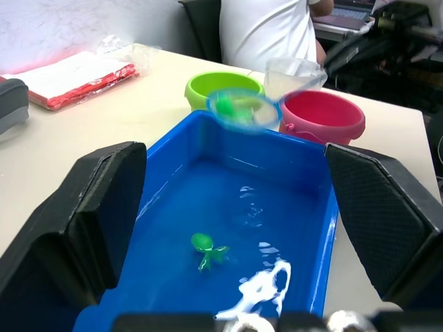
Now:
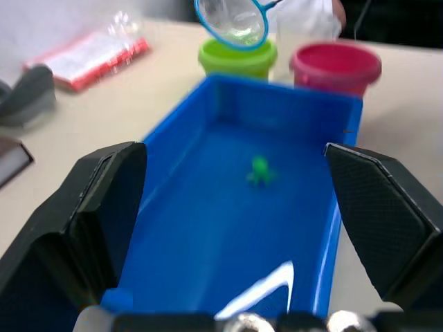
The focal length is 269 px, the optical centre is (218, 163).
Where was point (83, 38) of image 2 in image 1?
[68, 55]
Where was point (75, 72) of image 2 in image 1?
[53, 90]
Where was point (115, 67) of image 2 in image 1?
[98, 89]
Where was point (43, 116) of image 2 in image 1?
[12, 132]
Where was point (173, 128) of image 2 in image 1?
[153, 165]
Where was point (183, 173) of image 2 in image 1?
[159, 212]
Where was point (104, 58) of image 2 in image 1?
[87, 78]
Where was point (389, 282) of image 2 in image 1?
on the gripper
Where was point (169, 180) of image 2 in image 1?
[143, 219]
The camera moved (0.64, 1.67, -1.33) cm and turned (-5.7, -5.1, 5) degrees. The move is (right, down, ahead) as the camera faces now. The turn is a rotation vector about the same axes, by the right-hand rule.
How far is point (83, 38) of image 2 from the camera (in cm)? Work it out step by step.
Match in image 1: (68, 55)
Lens distortion: small
With the camera's turn undone = (68, 55) rotated by (5.7, 5.1, -5) degrees = (83, 41)
Disparity in y = 41 − 38 = 3 px, too small to triangulate
Depth by eye ≈ 64.3 cm
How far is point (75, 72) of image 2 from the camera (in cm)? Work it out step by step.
Match in image 1: (53, 90)
Lens distortion: small
With the camera's turn undone = (53, 90) rotated by (5.7, 5.1, -5) degrees = (74, 78)
Disparity in y = 78 − 72 = 6 px, too small to triangulate
Depth by eye ≈ 52.0 cm
